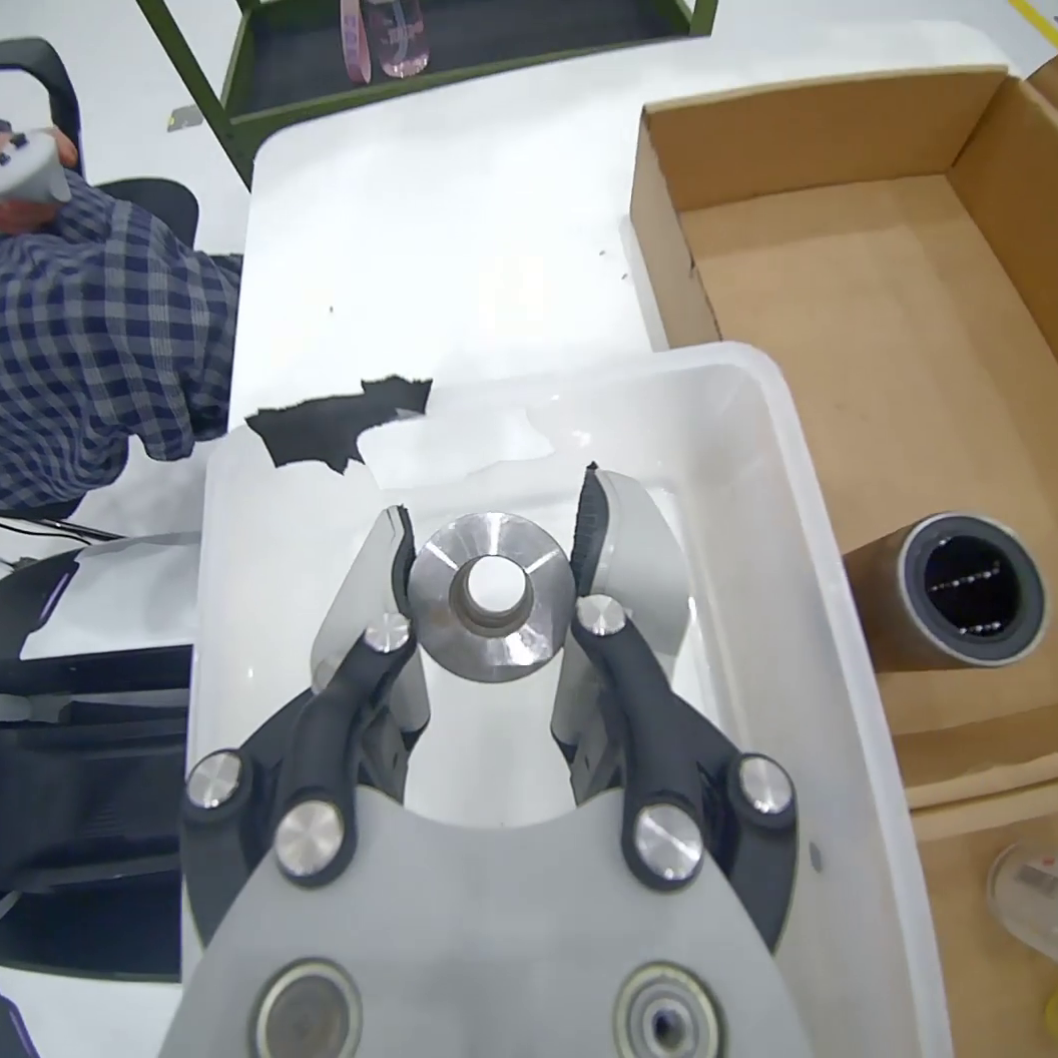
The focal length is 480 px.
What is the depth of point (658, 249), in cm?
25.2
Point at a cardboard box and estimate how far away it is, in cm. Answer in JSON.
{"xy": [952, 277], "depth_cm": 25.3}
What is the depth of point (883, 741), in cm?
11.4
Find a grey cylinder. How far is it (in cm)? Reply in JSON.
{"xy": [948, 589], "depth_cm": 16.3}
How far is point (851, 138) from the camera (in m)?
0.26
